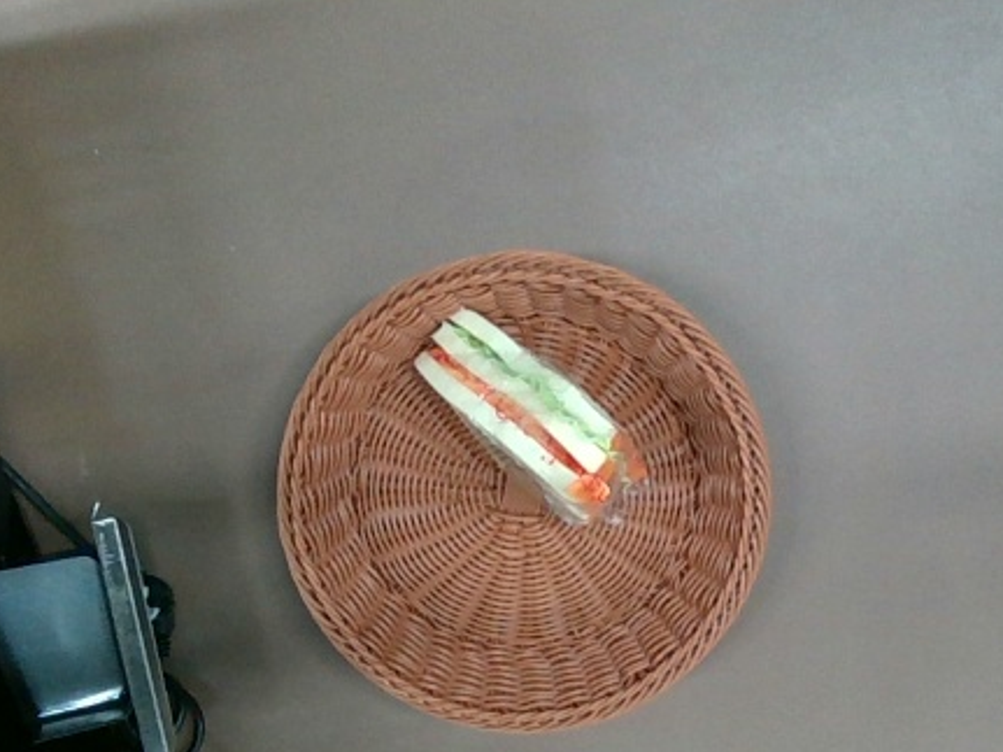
<question>Could you tell me whether the basket at pixel (494, 613) would fit into a gap 20 inches wide? Return a boolean.</question>
<answer>true</answer>
<question>How far is the basket at pixel (494, 613) from where the picture was taken? No need to be exact.</question>
<answer>24 inches</answer>
